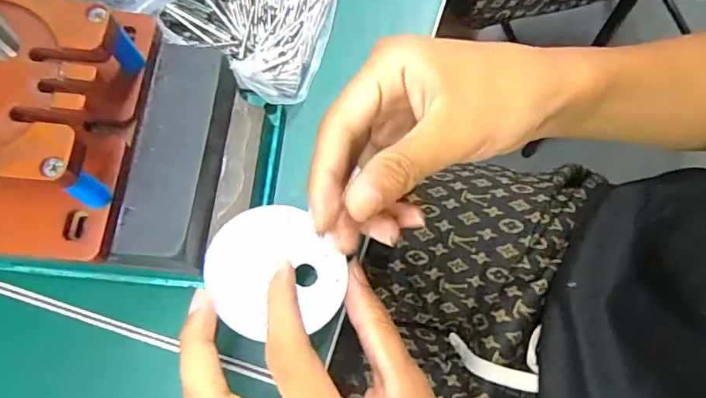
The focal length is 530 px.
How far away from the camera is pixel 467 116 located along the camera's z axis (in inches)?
8.64

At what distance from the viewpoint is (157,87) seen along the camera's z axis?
239 millimetres

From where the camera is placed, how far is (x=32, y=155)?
0.595 feet

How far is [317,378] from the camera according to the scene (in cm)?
20.6

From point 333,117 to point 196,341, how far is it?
0.105 m

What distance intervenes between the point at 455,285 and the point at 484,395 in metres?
0.094

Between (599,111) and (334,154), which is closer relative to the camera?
(334,154)

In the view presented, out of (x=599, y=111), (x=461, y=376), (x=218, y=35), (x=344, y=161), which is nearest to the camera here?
(x=344, y=161)

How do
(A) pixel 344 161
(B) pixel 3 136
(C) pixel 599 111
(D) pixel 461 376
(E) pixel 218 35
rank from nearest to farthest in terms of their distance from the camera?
(B) pixel 3 136 → (A) pixel 344 161 → (C) pixel 599 111 → (E) pixel 218 35 → (D) pixel 461 376

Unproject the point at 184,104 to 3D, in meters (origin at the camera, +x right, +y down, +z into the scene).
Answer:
(-0.074, -0.042, 0.236)

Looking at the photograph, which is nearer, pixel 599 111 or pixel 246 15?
pixel 599 111

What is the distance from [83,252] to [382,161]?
0.402 ft

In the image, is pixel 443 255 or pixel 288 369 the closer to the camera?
pixel 288 369

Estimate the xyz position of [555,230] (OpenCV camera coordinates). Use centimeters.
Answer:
(16.4, 2.6, 41.9)

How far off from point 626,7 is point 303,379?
0.783 m

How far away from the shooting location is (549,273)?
0.389 m

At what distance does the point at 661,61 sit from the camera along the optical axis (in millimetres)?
284

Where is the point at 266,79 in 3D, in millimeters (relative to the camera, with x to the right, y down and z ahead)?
(-48, -67, 297)

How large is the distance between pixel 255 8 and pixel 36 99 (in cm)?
15.3

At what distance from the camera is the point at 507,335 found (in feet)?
1.263

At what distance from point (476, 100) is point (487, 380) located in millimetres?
239

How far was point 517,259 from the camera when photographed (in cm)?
41.9

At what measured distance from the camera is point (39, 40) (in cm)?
19.6
